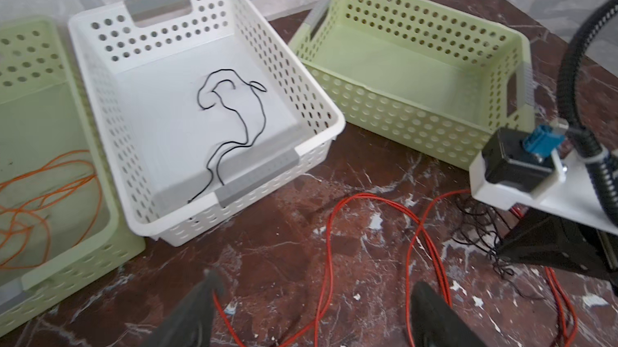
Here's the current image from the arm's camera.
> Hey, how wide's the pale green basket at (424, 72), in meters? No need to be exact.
~0.30 m
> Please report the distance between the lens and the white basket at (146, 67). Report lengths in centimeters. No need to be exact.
~40 cm
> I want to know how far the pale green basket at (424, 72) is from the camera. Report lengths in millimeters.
~456 mm
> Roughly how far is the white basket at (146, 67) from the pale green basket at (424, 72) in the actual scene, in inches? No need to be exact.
~17 in
